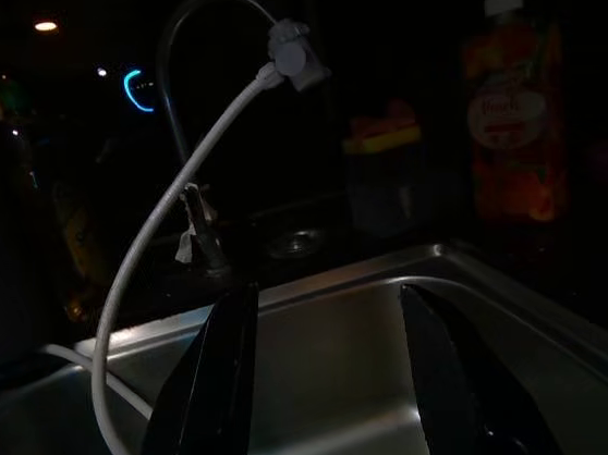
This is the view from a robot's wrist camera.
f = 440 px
Let me know the depth of pixel (465, 377). (Unit: mm) Reply in plain English.
Answer: 74 mm or so.
Distance of pixel (34, 327) from camera < 700 mm? True or false?
Answer: true
So how far away from us is pixel (497, 161) in this picture (mm)? Reply in plain English.
Answer: Pixel (497, 161) sits about 449 mm away.
distance from camera to pixel (426, 315) (mm)? Reply in plain English.
Answer: Somewhere near 94 mm.
How much distance lies between pixel (420, 371) and pixel (600, 402), point to point (mm)? Reply in plain English.
Answer: approx 267 mm
Quick check: how far is pixel (426, 315) from pixel (505, 41) (mm)? Reply in plain English.
Answer: It comes to 406 mm.
i need the depth for pixel (420, 371)
(Unit: mm) Reply in plain English.
Answer: Around 96 mm.
